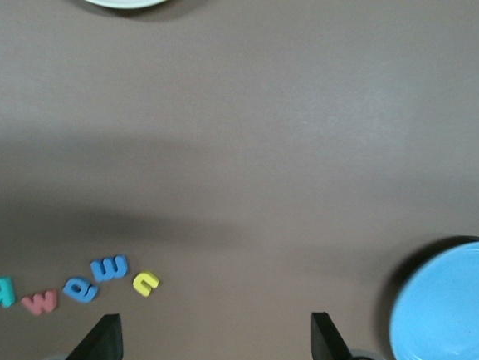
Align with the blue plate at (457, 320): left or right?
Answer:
right
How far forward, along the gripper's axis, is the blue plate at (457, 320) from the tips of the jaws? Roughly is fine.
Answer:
~0.21m
